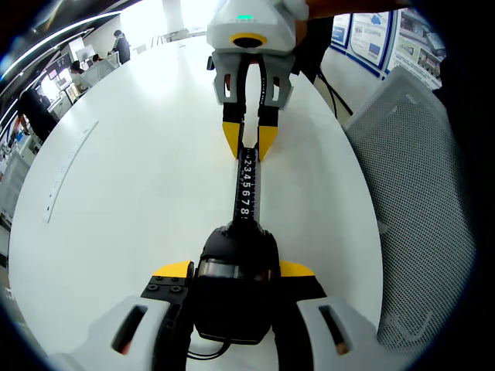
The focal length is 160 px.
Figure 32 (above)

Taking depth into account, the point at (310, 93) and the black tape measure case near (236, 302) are 41.0 cm apart.
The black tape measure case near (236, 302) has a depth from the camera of 6.0 cm.
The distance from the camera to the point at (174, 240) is 15.2 cm.
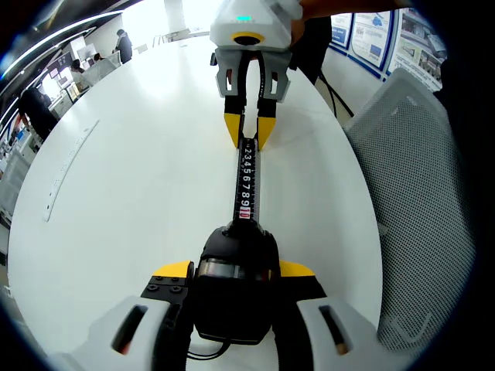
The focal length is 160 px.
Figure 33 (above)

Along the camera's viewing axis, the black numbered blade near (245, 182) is 17.4 cm out.
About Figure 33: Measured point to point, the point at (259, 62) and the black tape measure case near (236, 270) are 20.1 cm apart.
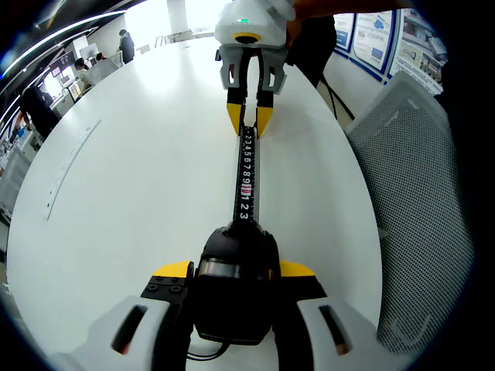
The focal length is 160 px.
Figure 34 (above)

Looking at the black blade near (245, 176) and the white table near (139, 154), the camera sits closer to the black blade.
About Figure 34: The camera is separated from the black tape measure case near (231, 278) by 6.6 cm.
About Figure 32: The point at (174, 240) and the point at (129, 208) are 7.8 cm apart.
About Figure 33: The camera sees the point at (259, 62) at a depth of 14.6 cm.
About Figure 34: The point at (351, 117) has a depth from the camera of 145.9 cm.
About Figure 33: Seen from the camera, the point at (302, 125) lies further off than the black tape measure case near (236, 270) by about 17.7 cm.
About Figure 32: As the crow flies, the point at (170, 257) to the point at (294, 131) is 24.0 cm.
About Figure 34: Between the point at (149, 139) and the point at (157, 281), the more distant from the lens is the point at (149, 139).
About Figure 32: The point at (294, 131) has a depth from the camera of 23.4 cm.
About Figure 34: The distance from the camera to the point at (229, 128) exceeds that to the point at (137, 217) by 7.6 cm.
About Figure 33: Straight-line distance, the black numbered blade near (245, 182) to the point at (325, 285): 13.9 cm.
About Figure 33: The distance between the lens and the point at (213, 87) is 31.4 cm.
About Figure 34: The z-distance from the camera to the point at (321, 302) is 5.2 cm.
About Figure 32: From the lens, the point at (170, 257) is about 14.3 cm away.
